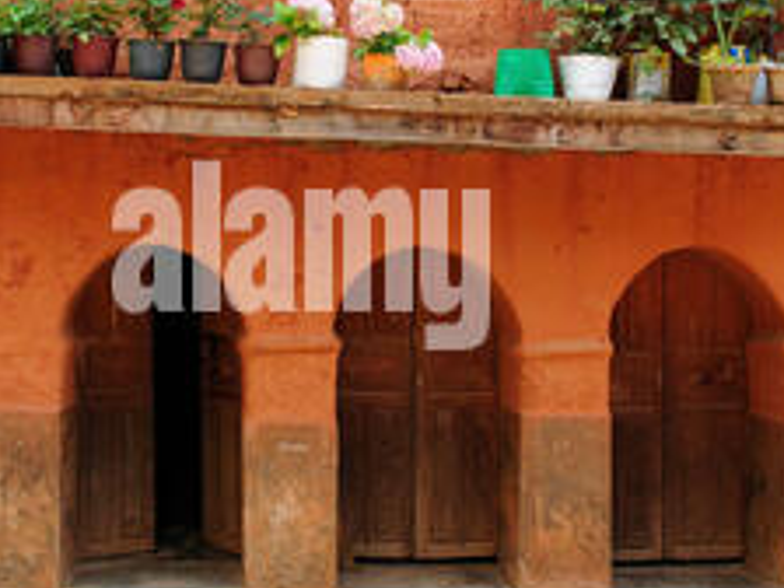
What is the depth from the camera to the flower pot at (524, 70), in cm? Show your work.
Opposite edges: (493, 75), (555, 74)
True size parallel to the image plane ≈ 35.3 cm
Size in the image = √((555 - 493)² + (75 - 74)²) = 62 px
Focal length ≈ 1340 px
Depth = focal length × true size / size in the image = 1340 × 35.3 / 62 = 762.9 cm
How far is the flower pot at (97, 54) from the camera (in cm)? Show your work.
Opposite edges: (70, 56), (116, 56)
True size parallel to the image plane ≈ 24.6 cm
Size in the image = 116 - 70 = 46 px
Depth = focal length × true size / size in the image = 1340 × 24.6 / 46 = 716.6 cm
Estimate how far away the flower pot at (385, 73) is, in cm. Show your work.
Opposite edges: (360, 72), (404, 72)
True size parallel to the image plane ≈ 24.2 cm
Size in the image = 404 - 360 = 44 px
Depth = focal length × true size / size in the image = 1340 × 24.2 / 44 = 737.0 cm
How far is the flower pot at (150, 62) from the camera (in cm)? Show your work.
Opposite edges: (127, 58), (173, 58)
True size parallel to the image plane ≈ 24.7 cm
Size in the image = 173 - 127 = 46 px
Depth = focal length × true size / size in the image = 1340 × 24.7 / 46 = 719.5 cm
